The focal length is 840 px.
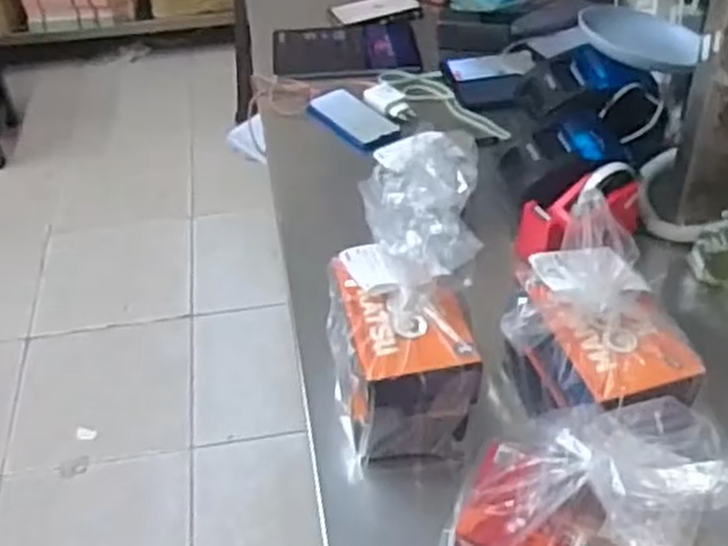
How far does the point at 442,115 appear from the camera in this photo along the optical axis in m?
1.271

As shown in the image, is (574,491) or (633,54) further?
(633,54)

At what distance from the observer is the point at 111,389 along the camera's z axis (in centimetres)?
188.0

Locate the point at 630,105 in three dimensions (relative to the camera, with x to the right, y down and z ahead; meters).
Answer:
(0.371, -0.233, 1.155)

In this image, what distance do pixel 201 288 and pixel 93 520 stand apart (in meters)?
0.632

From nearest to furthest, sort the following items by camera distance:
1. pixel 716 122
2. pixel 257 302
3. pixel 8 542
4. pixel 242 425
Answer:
pixel 716 122
pixel 8 542
pixel 242 425
pixel 257 302

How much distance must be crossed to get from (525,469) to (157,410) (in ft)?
4.255

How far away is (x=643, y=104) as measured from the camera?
1.163m

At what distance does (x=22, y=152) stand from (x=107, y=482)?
1375 millimetres

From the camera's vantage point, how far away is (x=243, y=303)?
203.8 centimetres

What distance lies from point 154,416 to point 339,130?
89.0cm

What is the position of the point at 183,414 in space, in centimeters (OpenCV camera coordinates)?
(-39.1, 30.6, 183.1)

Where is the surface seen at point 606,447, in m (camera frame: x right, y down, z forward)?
(0.181, 0.130, 0.627)

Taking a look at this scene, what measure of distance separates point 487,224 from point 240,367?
1025mm

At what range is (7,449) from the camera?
176.0 cm

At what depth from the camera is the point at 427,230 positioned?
2.571 feet

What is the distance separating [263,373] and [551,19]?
0.984 metres

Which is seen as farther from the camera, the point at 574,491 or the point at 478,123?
the point at 478,123

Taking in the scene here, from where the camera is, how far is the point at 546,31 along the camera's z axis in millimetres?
1452

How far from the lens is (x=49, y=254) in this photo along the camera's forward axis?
2218mm

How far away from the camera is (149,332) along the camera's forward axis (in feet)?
6.557

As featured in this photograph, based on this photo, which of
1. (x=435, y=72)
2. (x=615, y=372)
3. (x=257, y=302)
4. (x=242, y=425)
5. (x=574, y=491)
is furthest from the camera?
(x=257, y=302)

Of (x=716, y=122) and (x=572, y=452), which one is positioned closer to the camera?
(x=572, y=452)
